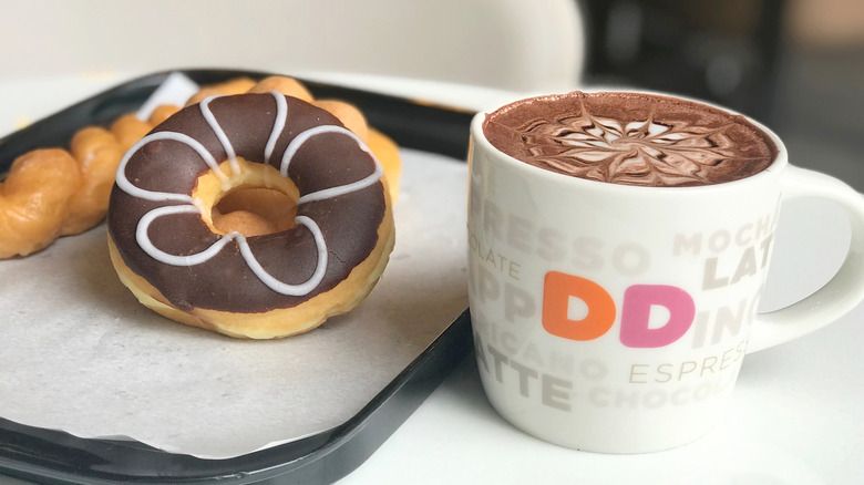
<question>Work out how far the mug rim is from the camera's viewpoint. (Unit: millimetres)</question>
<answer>350 mm</answer>
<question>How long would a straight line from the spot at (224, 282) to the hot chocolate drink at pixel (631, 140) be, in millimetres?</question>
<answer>131 mm</answer>
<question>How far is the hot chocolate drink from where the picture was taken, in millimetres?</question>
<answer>388 mm</answer>
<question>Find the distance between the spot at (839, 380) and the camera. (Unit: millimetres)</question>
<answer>421 mm</answer>
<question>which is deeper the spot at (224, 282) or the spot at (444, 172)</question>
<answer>The spot at (444, 172)</answer>
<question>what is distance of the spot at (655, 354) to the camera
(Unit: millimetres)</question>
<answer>365 mm</answer>
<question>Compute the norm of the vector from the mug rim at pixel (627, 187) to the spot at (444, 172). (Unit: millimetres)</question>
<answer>233 mm</answer>
